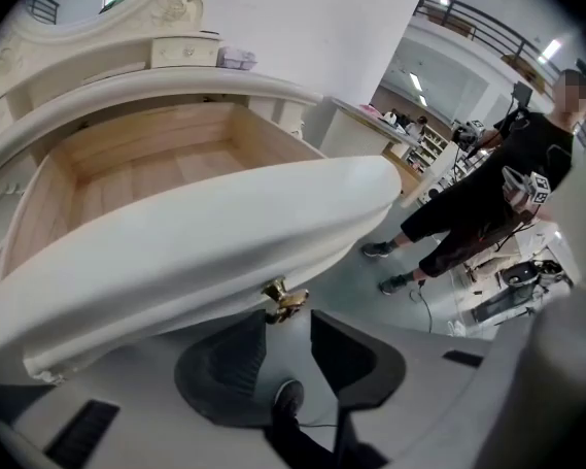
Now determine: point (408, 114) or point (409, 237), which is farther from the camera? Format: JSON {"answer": "point (408, 114)"}
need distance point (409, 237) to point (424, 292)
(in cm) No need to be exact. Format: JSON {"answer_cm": 62}
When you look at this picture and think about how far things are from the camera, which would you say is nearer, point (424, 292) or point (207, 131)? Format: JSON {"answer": "point (207, 131)"}
